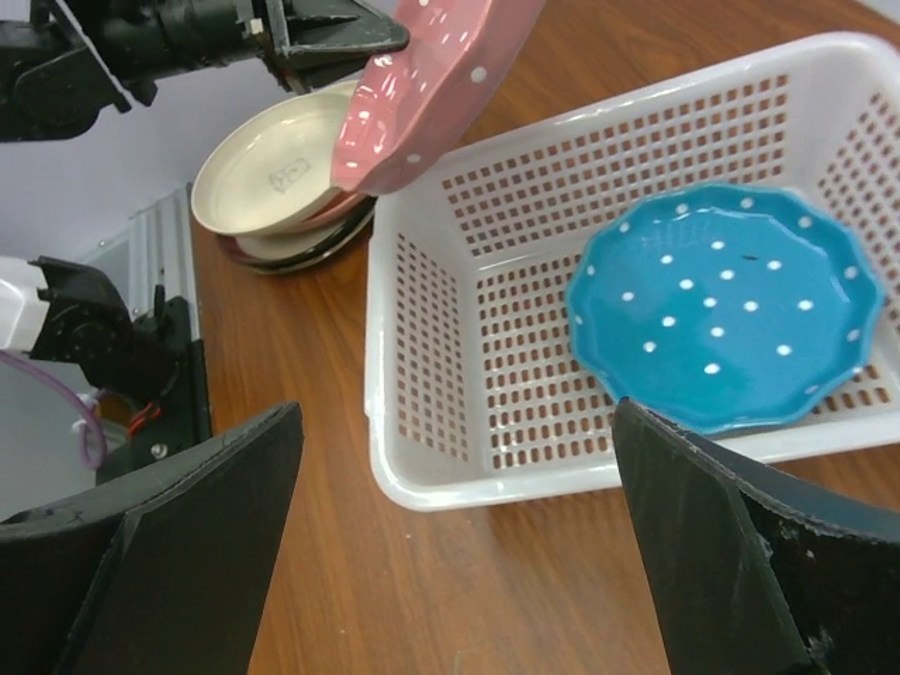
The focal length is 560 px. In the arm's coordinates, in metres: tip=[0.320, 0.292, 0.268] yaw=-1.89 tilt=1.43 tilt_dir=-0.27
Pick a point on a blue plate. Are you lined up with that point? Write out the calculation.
Blue plate: pixel (726, 303)
Where the gripper would land if it went straight down: (587, 567)
Offset right in the image ≈ 0.120 m
Offset up in the image ≈ 0.164 m
Image right, in the arm's axes = (cos(yaw), sin(yaw)) = (cos(-1.89), sin(-1.89)) = (-0.314, -0.949)
Image up, in the arm's axes = (-sin(yaw), cos(yaw)) = (0.949, -0.314)
Move = offset right × image right + offset up × image up = 0.120 × (-0.314, -0.949) + 0.164 × (0.949, -0.314) = (0.118, -0.165) m
Target = tip + move = (0.320, 0.292) + (0.118, -0.165) = (0.438, 0.127) m
Distance to move = √(0.118² + (-0.165)²) = 0.203 m
Lined up (within 0.02 m)? 0.203 ≥ 0.02, so no
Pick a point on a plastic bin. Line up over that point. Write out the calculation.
Plastic bin: pixel (485, 414)
Where the gripper would land if it went straight down: (587, 567)
Offset right in the image ≈ -0.062 m
Offset up in the image ≈ 0.112 m
Image right, in the arm's axes = (cos(yaw), sin(yaw)) = (cos(-1.89), sin(-1.89)) = (-0.314, -0.949)
Image up, in the arm's axes = (-sin(yaw), cos(yaw)) = (0.949, -0.314)
Move = offset right × image right + offset up × image up = -0.062 × (-0.314, -0.949) + 0.112 × (0.949, -0.314) = (0.126, 0.024) m
Target = tip + move = (0.320, 0.292) + (0.126, 0.024) = (0.446, 0.316) m
Distance to move = √(0.126² + 0.024²) = 0.128 m
Lined up to begin with (within 0.02 m)? 0.128 ≥ 0.02, so no
